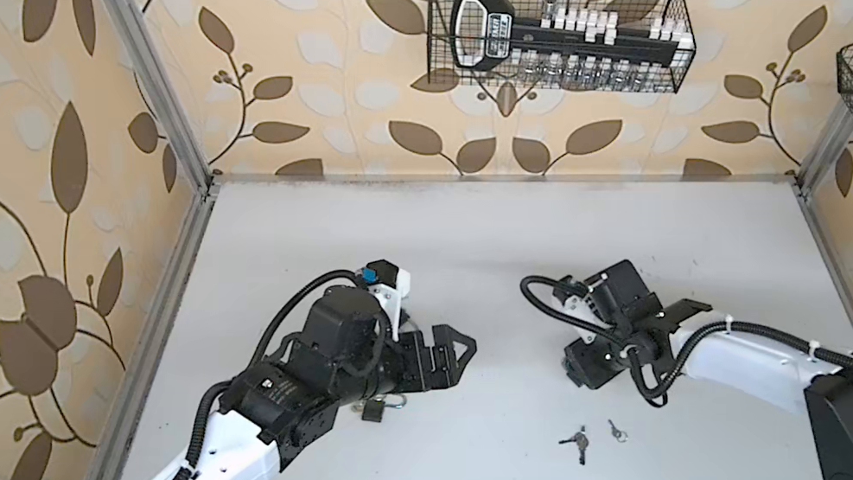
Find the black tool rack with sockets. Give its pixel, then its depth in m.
(566, 47), 0.867 m
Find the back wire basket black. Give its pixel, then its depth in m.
(504, 16), 0.840 m
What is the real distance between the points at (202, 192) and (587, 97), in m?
0.767
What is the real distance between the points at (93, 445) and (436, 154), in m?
0.745
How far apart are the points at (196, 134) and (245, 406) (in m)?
0.817
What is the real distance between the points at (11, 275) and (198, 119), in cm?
48.3
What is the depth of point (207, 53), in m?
1.068
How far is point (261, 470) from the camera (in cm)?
52.0
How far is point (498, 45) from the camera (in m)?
0.879
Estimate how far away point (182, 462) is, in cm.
49.3
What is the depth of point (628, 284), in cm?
75.6
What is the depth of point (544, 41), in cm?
85.4
